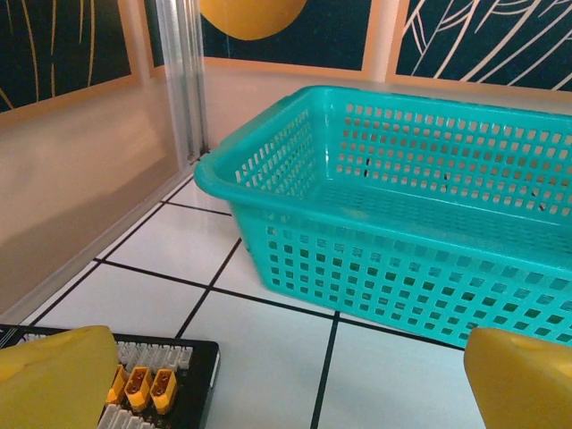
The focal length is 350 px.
### Next target the black connector board located at (156, 380): what gripper-frame move gets the fingertips there?
0.068 m left, 0.086 m down, 0.057 m forward

### Does the teal basket located at (429, 214) lie on the left-hand or right-hand side of the gripper?
right

### Given the gripper's current pointing direction, how far ahead of the fingertips is the teal basket located at (429, 214)?
0.262 m

